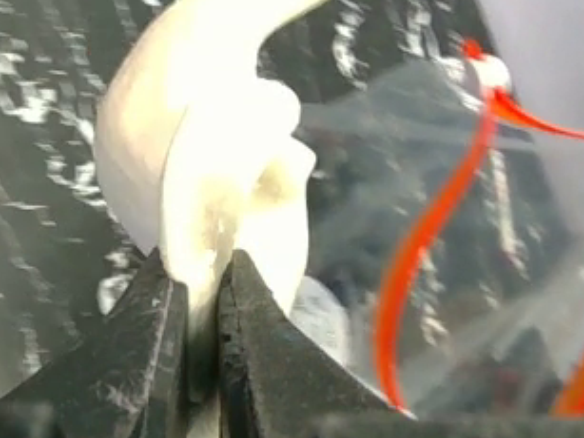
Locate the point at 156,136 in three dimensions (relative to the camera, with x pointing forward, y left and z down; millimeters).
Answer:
(149, 25, -15)

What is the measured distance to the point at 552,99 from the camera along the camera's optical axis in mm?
857

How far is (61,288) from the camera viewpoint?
41.8cm

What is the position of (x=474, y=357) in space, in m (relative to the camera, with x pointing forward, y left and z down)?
(0.351, -0.074, 0.056)

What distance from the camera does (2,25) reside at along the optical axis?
414 millimetres

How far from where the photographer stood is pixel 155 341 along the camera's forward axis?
9.5 centimetres

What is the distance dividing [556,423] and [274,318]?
6.9cm

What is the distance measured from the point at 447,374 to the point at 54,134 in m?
0.23

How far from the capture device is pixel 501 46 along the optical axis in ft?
2.75

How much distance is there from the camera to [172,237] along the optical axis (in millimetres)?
133

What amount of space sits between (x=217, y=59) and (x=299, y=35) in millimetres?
457

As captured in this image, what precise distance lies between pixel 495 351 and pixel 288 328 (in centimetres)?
26.4

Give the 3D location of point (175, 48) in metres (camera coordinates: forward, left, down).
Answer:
(0.151, 0.022, -0.032)

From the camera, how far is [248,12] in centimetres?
15.8

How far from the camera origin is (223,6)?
15.6 cm

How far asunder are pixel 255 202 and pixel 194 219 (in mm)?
15

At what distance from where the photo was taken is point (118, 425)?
7.0 cm
